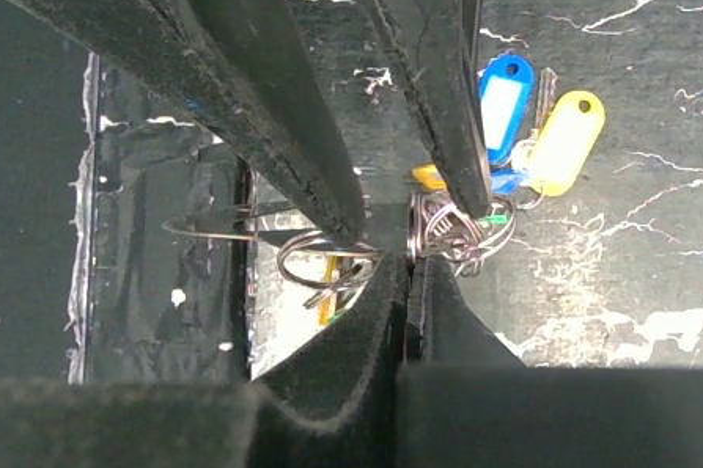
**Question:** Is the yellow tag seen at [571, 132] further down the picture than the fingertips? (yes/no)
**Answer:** No

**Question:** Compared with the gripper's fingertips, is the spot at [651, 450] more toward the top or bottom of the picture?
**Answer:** Bottom

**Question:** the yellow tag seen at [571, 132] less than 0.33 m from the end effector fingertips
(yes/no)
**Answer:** Yes

